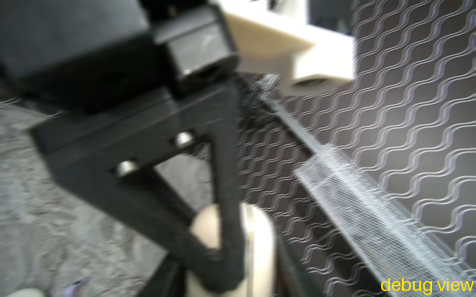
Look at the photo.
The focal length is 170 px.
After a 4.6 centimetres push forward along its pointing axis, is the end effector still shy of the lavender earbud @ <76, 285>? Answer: Yes.
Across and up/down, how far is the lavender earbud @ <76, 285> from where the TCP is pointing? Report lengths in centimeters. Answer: 22.8 to the left and 20.4 down
